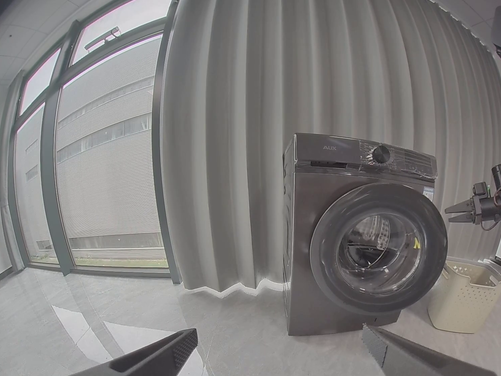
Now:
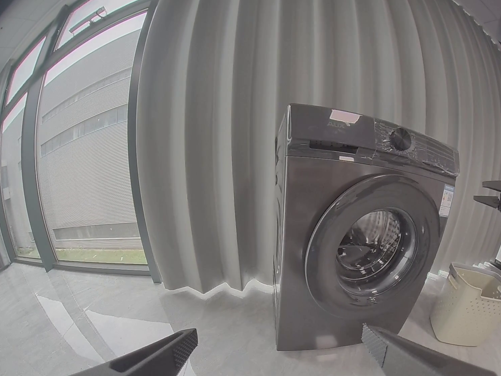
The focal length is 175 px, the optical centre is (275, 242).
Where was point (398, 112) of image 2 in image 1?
[388, 123]
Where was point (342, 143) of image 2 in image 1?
[335, 161]
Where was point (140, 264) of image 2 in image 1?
[161, 267]
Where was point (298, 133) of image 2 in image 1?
[302, 156]
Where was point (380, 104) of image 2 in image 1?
[372, 117]
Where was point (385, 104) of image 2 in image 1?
[376, 117]
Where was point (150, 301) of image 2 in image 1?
[169, 300]
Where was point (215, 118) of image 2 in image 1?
[231, 138]
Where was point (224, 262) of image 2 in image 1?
[239, 264]
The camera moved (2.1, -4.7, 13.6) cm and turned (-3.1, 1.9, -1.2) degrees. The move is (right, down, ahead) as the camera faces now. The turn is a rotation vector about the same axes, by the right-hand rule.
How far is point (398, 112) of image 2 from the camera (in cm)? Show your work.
Same point in image 1: (388, 123)
Lens distortion: too large to triangulate
Depth by eye ≈ 65.4 cm
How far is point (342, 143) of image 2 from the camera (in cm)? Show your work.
Same point in image 1: (335, 161)
Lens distortion: too large to triangulate
Depth by eye ≈ 35.3 cm
